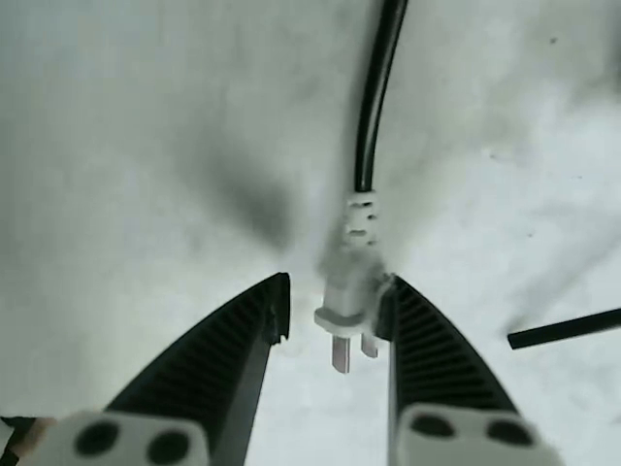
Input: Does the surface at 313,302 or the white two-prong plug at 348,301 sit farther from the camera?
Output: The surface at 313,302.
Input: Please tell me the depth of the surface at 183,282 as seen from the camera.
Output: 13.8 cm.
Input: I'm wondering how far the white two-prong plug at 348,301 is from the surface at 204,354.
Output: 4.3 cm.
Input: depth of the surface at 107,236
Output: 13.1 cm.
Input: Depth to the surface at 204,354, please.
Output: 9.8 cm.
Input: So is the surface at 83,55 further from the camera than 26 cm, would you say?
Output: No.
